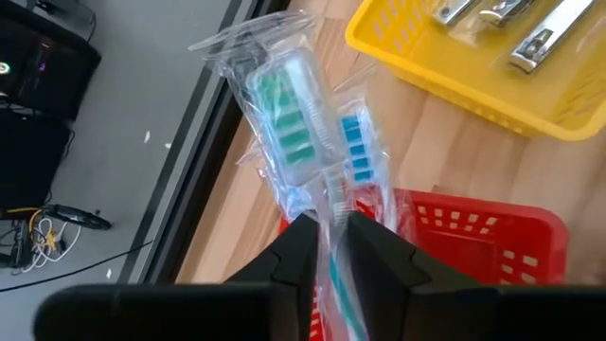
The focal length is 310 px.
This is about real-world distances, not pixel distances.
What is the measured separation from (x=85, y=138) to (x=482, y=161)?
2.077 meters

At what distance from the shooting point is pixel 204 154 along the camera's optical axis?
0.767 feet

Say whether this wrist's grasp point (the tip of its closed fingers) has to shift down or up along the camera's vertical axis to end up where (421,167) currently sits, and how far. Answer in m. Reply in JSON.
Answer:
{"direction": "up", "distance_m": 0.023}

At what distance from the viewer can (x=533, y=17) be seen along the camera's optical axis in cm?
16.7

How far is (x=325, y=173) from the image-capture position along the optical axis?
0.394 feet

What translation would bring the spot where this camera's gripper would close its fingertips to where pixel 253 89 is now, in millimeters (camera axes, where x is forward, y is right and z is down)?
(8, -30, -51)

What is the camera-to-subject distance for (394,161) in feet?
0.627

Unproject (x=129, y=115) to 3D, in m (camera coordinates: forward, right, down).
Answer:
(1.607, -0.931, -0.308)

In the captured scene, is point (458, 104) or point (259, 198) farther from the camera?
point (259, 198)

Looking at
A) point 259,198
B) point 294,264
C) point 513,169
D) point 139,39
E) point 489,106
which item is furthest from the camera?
point 139,39

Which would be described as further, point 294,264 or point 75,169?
point 75,169

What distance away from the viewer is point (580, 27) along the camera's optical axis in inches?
6.18

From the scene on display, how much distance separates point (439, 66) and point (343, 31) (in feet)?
0.248

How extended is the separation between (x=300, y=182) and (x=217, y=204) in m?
0.142

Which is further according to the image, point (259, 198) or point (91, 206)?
point (91, 206)

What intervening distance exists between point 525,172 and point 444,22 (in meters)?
0.099

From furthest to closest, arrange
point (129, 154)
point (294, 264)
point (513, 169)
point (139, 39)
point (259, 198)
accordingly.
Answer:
point (139, 39) → point (129, 154) → point (259, 198) → point (513, 169) → point (294, 264)

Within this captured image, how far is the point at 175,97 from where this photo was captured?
1.482 metres

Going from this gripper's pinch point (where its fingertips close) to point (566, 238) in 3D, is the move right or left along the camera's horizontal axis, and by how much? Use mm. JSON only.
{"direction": "right", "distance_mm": 81}

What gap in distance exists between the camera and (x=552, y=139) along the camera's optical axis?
6.21 inches

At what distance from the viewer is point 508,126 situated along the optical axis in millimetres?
160

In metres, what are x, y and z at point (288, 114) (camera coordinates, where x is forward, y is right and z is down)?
(0.117, -0.007, -0.023)

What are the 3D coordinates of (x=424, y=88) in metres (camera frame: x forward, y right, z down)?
(0.185, 0.072, -0.051)

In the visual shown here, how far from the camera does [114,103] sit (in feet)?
5.503

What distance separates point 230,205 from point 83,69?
210.5 centimetres

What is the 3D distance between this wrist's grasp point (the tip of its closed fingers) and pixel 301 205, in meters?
0.018
